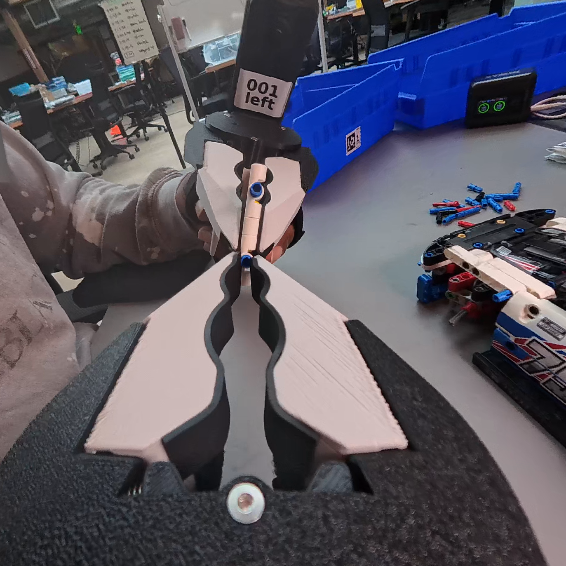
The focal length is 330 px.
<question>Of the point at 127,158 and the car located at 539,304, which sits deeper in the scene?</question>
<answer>point at 127,158</answer>
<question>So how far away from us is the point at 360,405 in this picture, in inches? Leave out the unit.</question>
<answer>3</answer>
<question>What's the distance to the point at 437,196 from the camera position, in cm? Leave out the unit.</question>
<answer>39</answer>
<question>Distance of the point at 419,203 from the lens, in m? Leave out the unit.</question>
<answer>0.39</answer>
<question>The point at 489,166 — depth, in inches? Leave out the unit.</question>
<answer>17</answer>
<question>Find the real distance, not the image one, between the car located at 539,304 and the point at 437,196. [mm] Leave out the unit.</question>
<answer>238</answer>
